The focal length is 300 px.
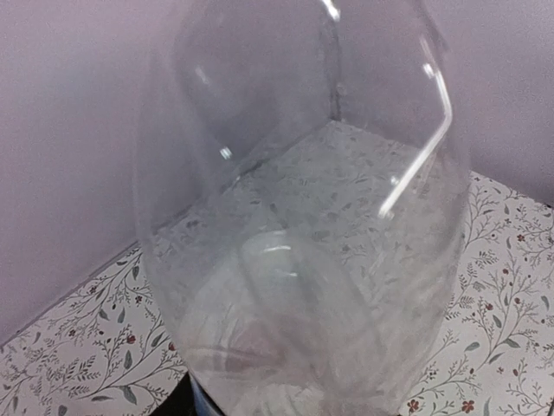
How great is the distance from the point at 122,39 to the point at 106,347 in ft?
1.60

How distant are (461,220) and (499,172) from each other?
24.2 cm

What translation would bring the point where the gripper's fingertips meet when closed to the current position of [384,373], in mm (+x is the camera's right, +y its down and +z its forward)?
(134, 154, 207)

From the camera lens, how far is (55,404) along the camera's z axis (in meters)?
0.29

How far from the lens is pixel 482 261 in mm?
397

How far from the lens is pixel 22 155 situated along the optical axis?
339mm

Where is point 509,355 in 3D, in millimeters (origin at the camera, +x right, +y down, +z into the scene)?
(318, 205, 274)

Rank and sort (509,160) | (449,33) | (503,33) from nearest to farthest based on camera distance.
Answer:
(503,33), (449,33), (509,160)

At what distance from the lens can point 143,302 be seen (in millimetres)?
433

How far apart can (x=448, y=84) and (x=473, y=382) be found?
583mm

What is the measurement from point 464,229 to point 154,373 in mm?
550

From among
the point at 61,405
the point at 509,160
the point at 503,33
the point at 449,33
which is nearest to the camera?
the point at 61,405

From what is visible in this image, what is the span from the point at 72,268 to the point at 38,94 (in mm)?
322

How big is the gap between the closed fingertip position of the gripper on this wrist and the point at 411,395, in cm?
30.3

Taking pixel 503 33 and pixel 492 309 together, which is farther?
pixel 503 33

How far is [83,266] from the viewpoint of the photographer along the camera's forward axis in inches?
19.07

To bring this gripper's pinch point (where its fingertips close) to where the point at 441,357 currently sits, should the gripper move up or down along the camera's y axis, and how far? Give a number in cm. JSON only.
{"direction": "down", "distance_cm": 14.6}

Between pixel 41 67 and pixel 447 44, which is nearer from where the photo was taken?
pixel 41 67

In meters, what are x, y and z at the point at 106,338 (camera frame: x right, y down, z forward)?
(-0.264, 0.212, 0.383)

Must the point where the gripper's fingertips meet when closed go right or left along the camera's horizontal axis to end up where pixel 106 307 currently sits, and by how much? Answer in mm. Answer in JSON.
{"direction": "left", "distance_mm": 286}

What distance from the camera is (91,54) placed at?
0.36 m

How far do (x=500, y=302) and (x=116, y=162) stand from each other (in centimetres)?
66.9

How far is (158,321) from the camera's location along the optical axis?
40.3 cm

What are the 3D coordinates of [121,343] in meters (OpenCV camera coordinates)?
(-0.233, 0.213, 0.376)

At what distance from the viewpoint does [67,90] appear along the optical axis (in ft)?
1.17

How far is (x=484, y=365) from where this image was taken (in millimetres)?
277

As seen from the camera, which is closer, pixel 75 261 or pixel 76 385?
pixel 76 385
